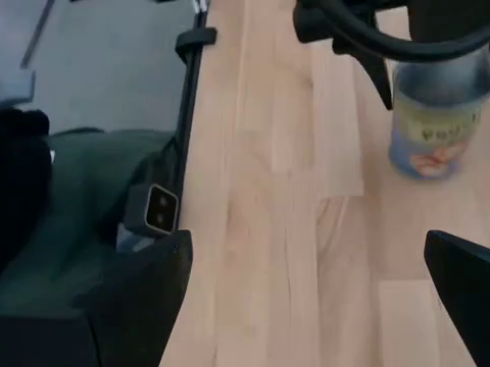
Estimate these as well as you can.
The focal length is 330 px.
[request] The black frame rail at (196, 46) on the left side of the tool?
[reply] Yes
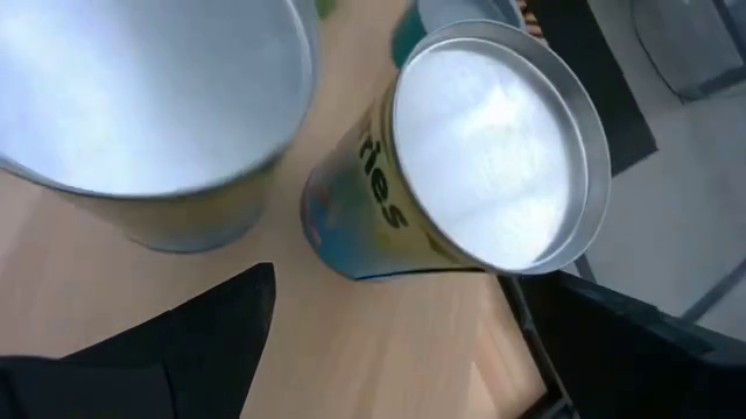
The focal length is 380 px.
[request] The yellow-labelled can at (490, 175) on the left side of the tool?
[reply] No
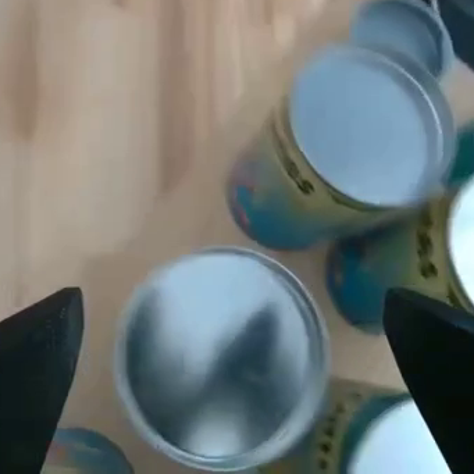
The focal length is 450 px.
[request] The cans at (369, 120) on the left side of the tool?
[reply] No
